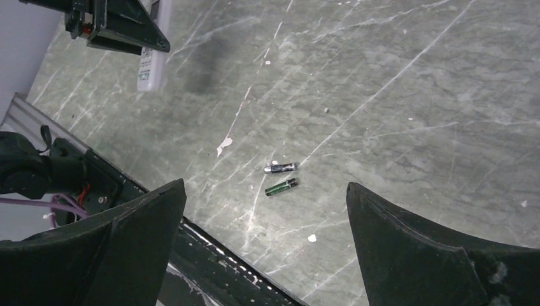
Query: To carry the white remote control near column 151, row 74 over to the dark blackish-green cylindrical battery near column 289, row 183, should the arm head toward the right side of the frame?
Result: yes
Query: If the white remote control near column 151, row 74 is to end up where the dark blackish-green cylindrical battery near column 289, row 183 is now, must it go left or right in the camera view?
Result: right
